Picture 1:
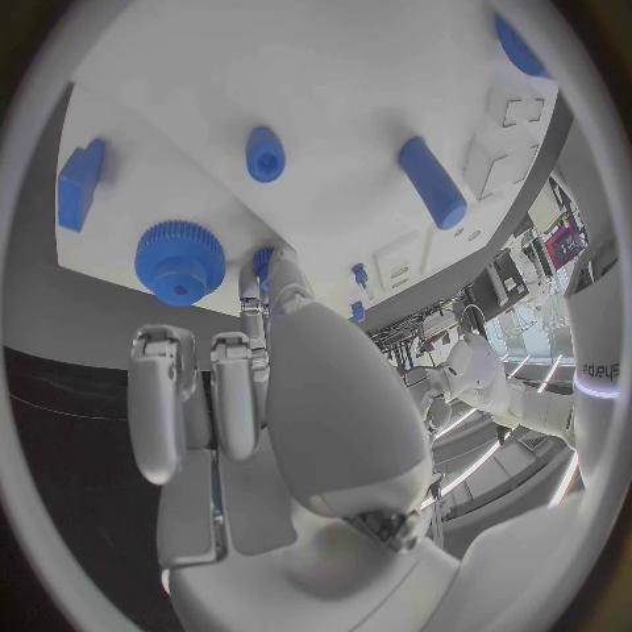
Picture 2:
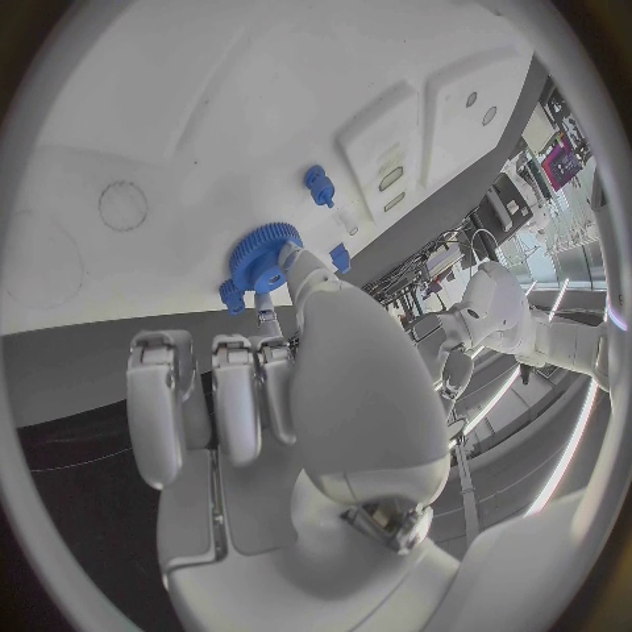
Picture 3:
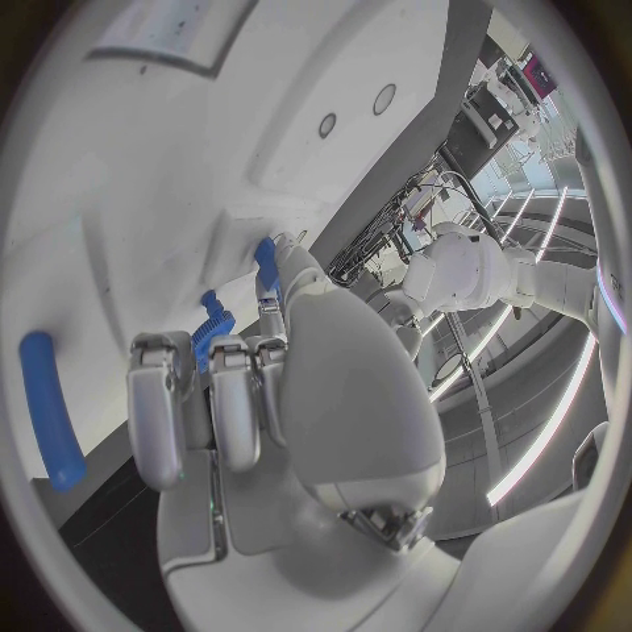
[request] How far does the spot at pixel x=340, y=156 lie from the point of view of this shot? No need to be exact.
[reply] roughly 11 cm
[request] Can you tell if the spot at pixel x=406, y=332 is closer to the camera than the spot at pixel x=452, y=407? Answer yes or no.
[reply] yes
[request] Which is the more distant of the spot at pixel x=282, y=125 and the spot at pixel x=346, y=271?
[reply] the spot at pixel x=346, y=271
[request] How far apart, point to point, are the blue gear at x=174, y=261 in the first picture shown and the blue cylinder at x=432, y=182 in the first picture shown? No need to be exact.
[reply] roughly 14 cm
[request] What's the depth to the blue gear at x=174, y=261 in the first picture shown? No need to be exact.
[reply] roughly 8 cm
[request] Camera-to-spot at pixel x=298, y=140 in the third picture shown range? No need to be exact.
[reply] roughly 7 cm
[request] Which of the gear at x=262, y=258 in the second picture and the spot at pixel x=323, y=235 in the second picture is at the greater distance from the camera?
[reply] the spot at pixel x=323, y=235 in the second picture
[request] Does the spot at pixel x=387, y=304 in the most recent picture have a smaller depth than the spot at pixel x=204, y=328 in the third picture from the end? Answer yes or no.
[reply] no
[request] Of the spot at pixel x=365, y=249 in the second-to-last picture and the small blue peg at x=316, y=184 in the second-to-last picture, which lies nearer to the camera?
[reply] the small blue peg at x=316, y=184 in the second-to-last picture
